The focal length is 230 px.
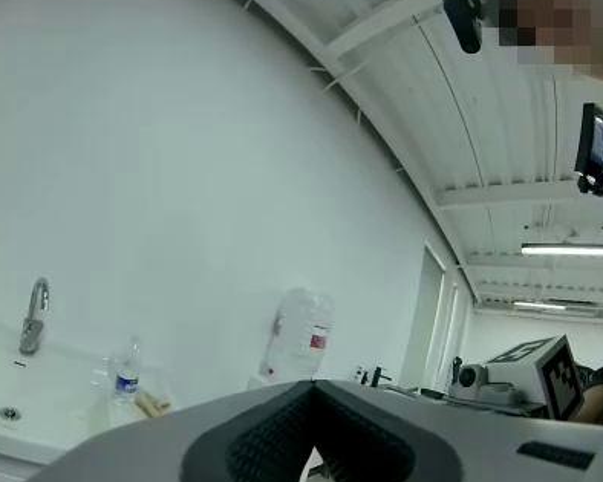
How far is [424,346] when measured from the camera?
8.729ft

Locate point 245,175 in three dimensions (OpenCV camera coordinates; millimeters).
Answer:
(-262, -313, 1073)

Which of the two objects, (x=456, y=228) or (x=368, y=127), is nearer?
(x=368, y=127)

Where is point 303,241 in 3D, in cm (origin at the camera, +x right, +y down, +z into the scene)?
(1.2, -0.1, 127.6)

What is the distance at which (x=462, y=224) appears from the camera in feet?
8.962

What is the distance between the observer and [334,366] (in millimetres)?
1370

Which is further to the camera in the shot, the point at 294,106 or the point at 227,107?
the point at 294,106

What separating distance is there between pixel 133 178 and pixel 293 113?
93.0 cm

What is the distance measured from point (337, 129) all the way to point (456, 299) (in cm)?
365.0

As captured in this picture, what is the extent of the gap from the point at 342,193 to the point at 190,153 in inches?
37.71

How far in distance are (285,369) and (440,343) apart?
3.345 meters

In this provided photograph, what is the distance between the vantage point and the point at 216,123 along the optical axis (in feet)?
3.239

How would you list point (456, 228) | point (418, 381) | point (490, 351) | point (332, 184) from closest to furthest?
1. point (332, 184)
2. point (418, 381)
3. point (456, 228)
4. point (490, 351)

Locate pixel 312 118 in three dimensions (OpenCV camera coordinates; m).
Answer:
(0.068, -0.781, 1.403)

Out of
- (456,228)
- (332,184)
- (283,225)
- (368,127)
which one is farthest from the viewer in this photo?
(456,228)

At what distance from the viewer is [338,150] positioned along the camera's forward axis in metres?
1.542

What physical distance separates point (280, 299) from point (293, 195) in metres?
0.559

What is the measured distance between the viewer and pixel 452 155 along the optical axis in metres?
1.926

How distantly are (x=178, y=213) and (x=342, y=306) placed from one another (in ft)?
3.616

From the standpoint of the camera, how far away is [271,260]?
1130mm

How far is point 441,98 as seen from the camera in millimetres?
1495

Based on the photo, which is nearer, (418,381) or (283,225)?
(283,225)

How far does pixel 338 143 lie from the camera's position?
155.5cm
